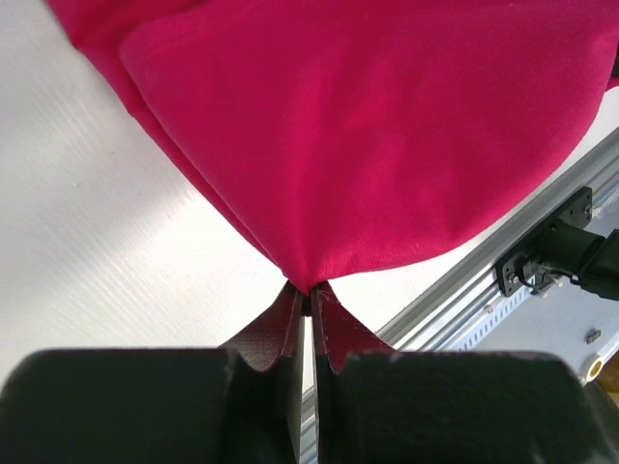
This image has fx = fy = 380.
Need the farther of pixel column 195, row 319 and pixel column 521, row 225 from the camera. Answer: pixel column 521, row 225
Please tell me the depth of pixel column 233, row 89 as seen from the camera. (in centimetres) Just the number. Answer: 20.0
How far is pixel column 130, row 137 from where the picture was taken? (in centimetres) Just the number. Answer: 24.7
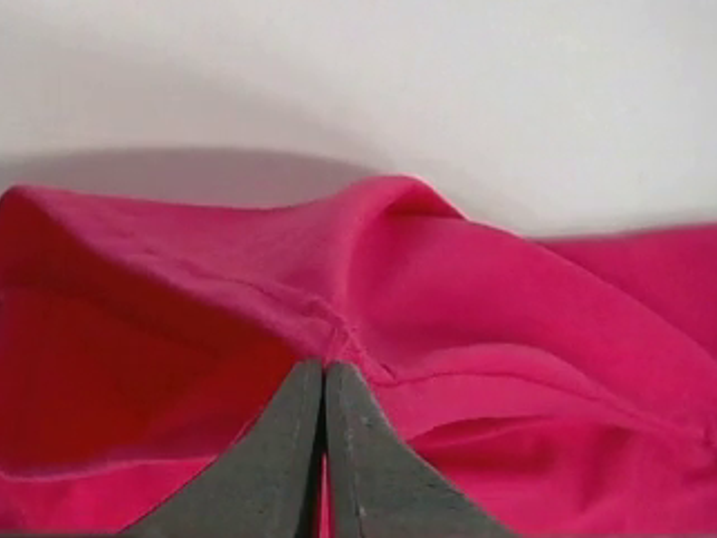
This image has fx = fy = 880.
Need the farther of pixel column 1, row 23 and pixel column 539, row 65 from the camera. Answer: pixel column 539, row 65
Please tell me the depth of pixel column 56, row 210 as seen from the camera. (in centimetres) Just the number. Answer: 26.3
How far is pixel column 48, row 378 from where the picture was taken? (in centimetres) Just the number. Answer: 26.3
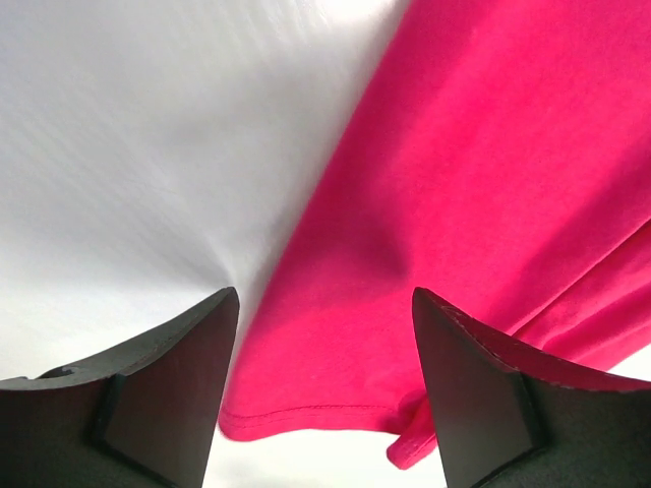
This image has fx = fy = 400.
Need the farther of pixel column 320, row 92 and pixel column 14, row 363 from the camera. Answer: pixel column 14, row 363
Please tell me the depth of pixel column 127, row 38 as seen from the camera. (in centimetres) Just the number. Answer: 9.5
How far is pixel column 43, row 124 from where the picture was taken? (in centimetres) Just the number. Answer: 10.6
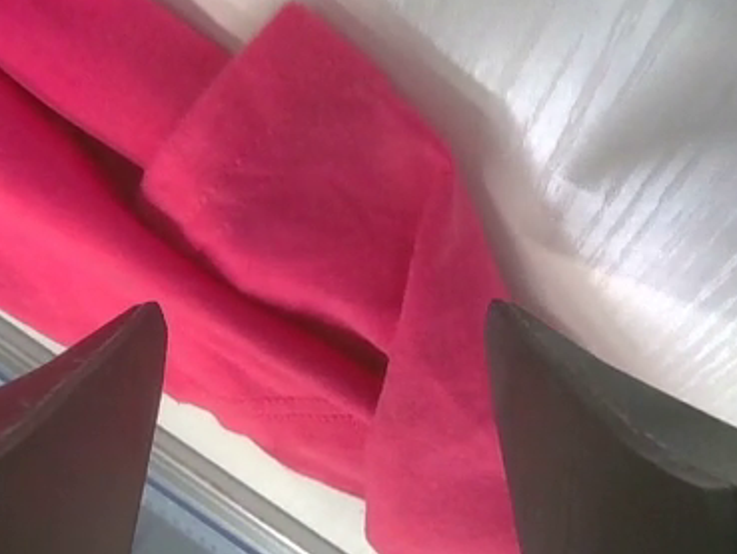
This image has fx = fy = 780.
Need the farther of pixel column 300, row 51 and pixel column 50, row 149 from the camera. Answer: pixel column 50, row 149
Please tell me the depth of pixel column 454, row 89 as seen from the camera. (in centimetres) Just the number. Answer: 14.6
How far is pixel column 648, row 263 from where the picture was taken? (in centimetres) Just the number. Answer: 15.3
